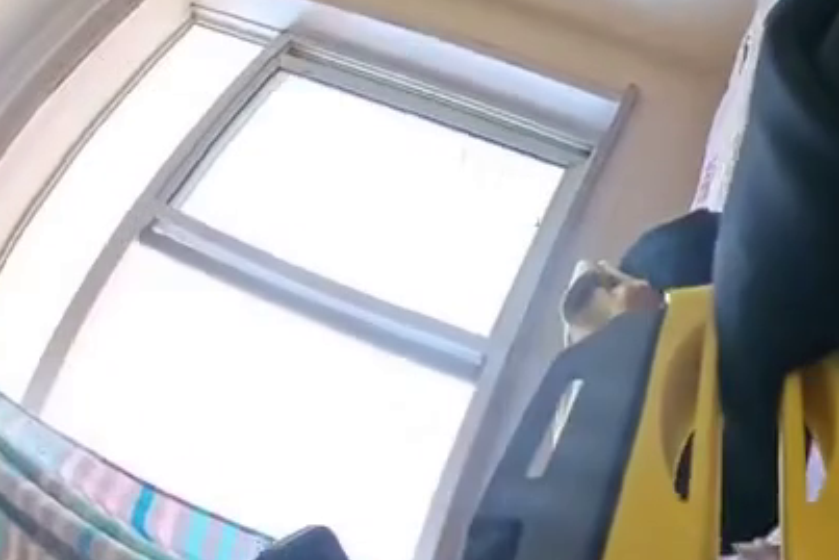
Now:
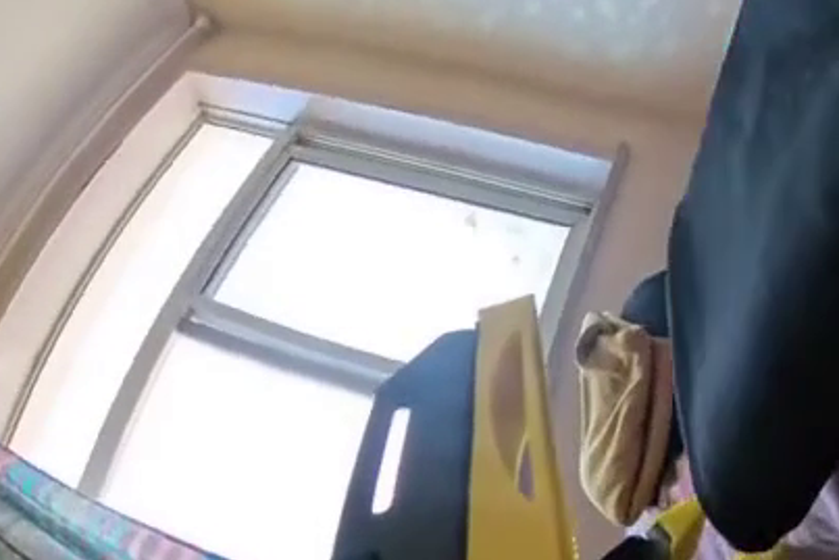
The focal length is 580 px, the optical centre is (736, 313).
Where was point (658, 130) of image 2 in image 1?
[673, 74]
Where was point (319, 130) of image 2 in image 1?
[312, 41]
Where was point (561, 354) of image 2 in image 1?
[544, 305]
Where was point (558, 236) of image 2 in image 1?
[553, 177]
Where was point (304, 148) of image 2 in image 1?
[295, 59]
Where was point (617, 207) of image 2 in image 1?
[619, 151]
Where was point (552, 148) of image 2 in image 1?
[558, 83]
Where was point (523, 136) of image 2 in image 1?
[528, 66]
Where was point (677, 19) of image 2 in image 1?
out of view
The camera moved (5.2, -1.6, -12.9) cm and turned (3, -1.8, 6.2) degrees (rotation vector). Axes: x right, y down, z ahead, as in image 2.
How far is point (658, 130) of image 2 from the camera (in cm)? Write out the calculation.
In image 1: (673, 74)
Lens distortion: too large to triangulate
Estimated depth: about 224.2 cm
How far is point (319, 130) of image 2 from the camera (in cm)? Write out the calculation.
In image 1: (312, 41)
Lens distortion: too large to triangulate
Estimated depth: about 202.6 cm
